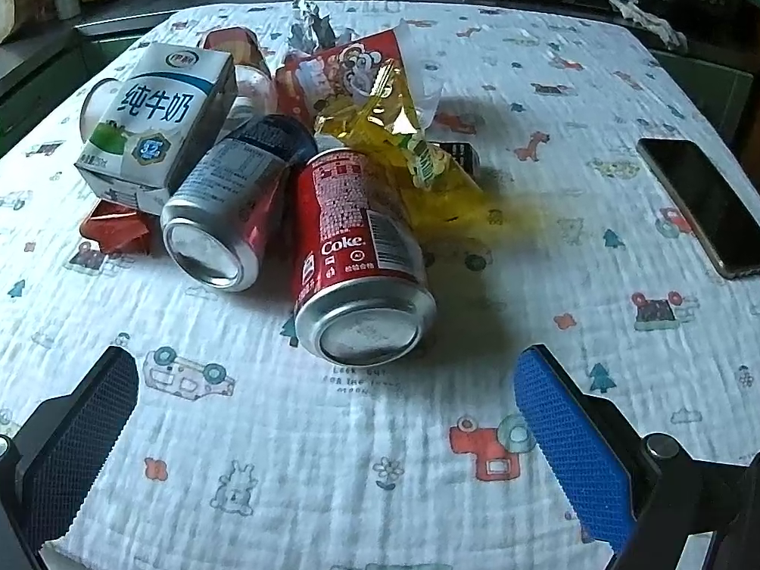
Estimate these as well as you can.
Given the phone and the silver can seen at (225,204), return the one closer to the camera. silver can
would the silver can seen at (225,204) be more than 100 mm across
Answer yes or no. No
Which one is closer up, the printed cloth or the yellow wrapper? printed cloth
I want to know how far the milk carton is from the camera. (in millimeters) 257
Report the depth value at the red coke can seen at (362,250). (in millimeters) 199
